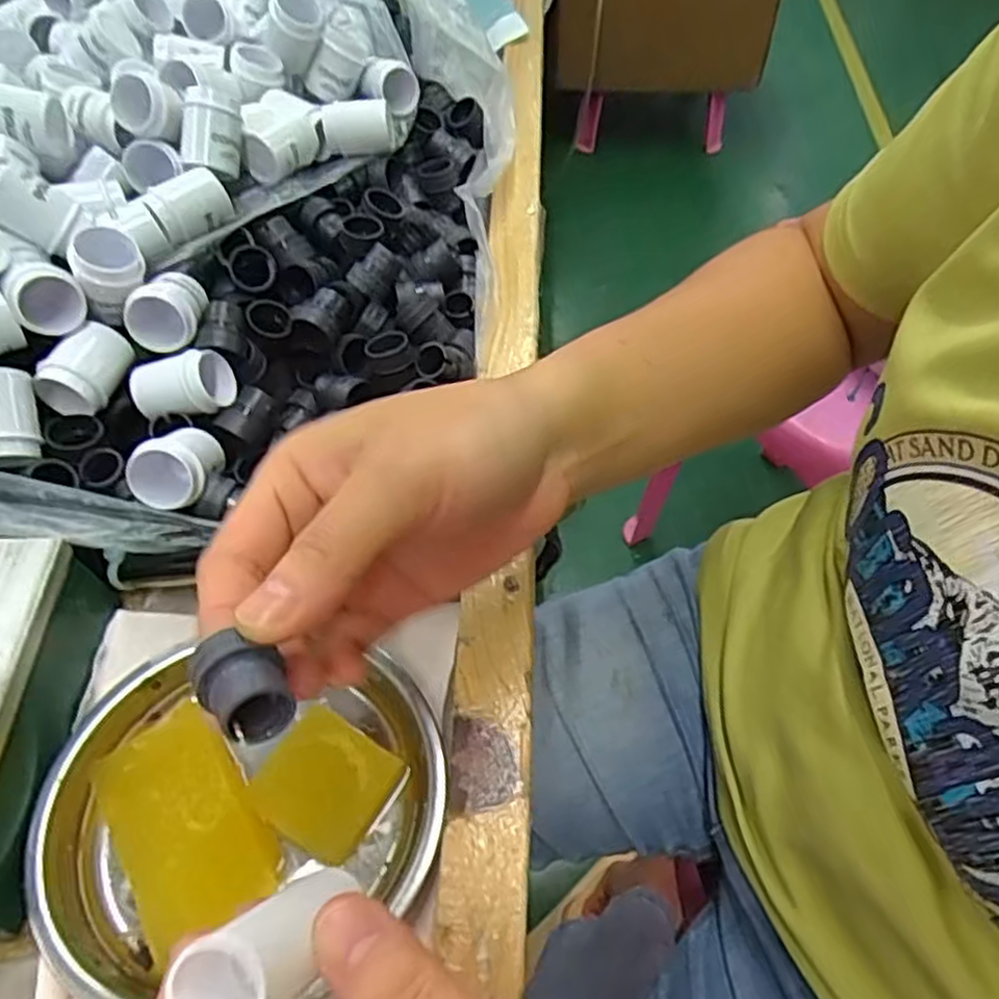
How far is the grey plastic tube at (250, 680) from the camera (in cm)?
17.9
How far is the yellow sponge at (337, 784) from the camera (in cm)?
25.9
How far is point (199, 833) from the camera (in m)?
0.246
